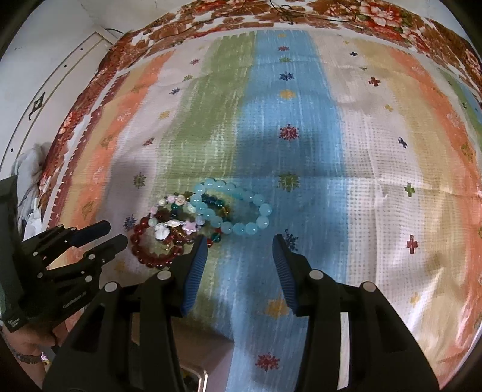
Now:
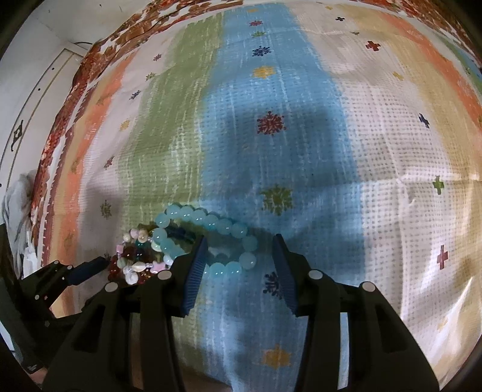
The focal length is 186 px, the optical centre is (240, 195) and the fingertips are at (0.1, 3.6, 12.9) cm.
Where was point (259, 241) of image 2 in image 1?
[272, 208]
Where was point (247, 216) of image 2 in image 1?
[266, 190]
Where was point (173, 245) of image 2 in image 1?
[206, 208]
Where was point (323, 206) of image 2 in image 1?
[320, 190]
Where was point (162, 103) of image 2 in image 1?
[203, 103]
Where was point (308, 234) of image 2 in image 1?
[308, 207]
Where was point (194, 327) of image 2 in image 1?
[211, 279]
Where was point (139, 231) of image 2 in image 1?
[177, 196]
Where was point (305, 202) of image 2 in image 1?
[308, 185]
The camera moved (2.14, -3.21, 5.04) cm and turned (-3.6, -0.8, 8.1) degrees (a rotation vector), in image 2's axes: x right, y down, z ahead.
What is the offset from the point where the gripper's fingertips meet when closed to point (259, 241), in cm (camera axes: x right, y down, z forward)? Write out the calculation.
Match in image 1: (272, 208)
Lens distortion: small
Corrected for the turn = (272, 208) rotated by (3.6, 0.8, -8.1) degrees = (275, 192)
Shift in y = 192 - 241 = -49 px
Pixels from centre = 192 - 195 = -3 px
Depth = (focal length * move down - pixels from centre * move ahead) / shift = (186 * (-3.21) - (-3) * 5.04) / (-49) = (-597.06 - (-15.12)) / (-49) = -581.94 / (-49) = 11.9 cm
Right of the camera = (x - centre x) * depth / focal length = (259 - 240) * 11.9 / 186 = 1.2 cm
Down from the camera = (y - centre y) * depth / focal length = (241 - 195) * 11.9 / 186 = 2.9 cm
Offset = (right, down, depth) - fingertips = (1.2, 2.9, 11.9) - (0.1, 3.6, 12.9) = (1.1, -0.7, -1.0) cm
Would the fingertips close on that exact spot? yes
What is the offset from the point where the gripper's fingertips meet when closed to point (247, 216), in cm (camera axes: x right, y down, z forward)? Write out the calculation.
Match in image 1: (266, 190)
Lens distortion: small
Corrected for the turn = (266, 190) rotated by (3.6, 0.8, -8.1) degrees = (267, 174)
Shift in y = 174 - 216 = -42 px
Pixels from centre = 174 - 195 = -21 px
Depth = (focal length * move down - pixels from centre * move ahead) / shift = (186 * (-3.21) - (-21) * 5.04) / (-42) = (-597.06 - (-105.84)) / (-42) = -491.22 / (-42) = 11.7 cm
Right of the camera = (x - centre x) * depth / focal length = (247 - 240) * 11.7 / 186 = 0.4 cm
Down from the camera = (y - centre y) * depth / focal length = (216 - 195) * 11.7 / 186 = 1.3 cm
Offset = (right, down, depth) - fingertips = (0.4, 1.3, 11.7) - (0.1, 3.6, 12.9) = (0.3, -2.3, -1.2) cm
Would the fingertips close on that exact spot? no
